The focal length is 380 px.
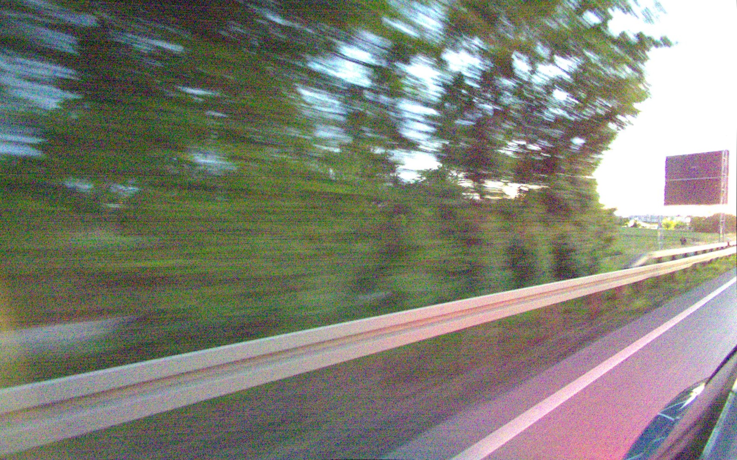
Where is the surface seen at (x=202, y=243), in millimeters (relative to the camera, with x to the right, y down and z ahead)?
(-1861, 199, 4404)

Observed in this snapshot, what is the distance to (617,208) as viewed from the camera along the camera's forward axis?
14.8 m

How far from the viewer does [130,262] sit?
3862 millimetres

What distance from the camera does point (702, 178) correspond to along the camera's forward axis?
26.7 meters

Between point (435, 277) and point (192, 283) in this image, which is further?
point (435, 277)

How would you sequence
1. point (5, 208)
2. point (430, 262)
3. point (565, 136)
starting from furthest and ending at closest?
point (565, 136) > point (430, 262) > point (5, 208)

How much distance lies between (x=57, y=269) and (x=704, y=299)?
1127 centimetres

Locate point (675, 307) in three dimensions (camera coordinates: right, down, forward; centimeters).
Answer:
(599, 151, 733)

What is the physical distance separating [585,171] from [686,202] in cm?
2204

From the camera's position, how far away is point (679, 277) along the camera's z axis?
12447 millimetres

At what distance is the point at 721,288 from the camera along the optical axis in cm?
957

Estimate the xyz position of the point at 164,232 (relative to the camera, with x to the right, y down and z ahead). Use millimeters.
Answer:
(-2228, 72, 4273)

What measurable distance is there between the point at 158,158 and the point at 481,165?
6.30 meters

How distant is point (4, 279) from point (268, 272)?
2531 millimetres

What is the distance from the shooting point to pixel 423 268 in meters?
7.63

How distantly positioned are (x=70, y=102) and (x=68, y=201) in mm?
1382

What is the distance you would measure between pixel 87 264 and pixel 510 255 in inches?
344

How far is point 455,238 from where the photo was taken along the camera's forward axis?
8.71 meters

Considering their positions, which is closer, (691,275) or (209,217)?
(209,217)

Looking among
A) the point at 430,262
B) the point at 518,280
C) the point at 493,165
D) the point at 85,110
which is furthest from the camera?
the point at 518,280

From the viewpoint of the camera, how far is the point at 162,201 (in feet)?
13.4

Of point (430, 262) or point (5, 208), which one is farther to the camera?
point (430, 262)

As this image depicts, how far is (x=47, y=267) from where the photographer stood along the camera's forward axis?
387 cm
